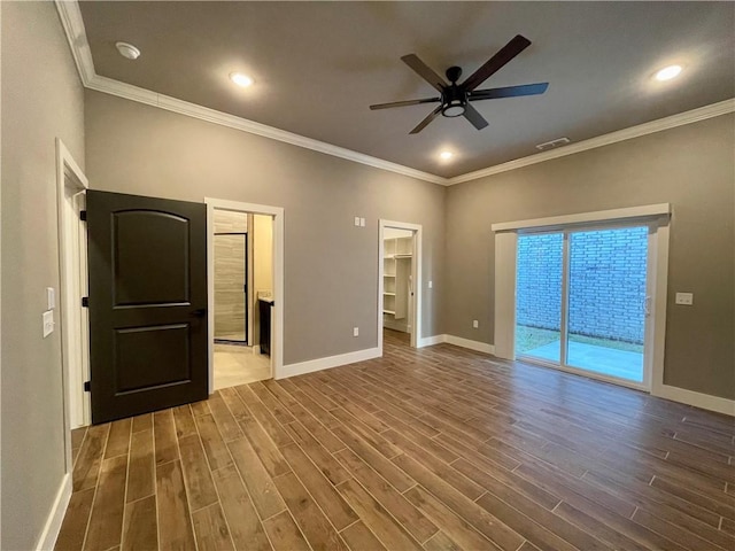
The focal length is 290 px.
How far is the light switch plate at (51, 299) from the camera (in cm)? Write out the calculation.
Edges: (50, 287), (51, 309)
Real size ~ 12.5 cm
Size in pixels = sqrt((51 - 50)**2 + (309 - 287)**2) = 22 px
Depth = focal length * real size / size in pixels = 290 * 12.5 / 22 = 164.8 cm
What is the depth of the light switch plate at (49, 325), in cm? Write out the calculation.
Edges: (48, 310), (48, 335)
Real size ~ 13.2 cm
Size in pixels = 335 - 310 = 25 px
Depth = focal length * real size / size in pixels = 290 * 13.2 / 25 = 153.1 cm
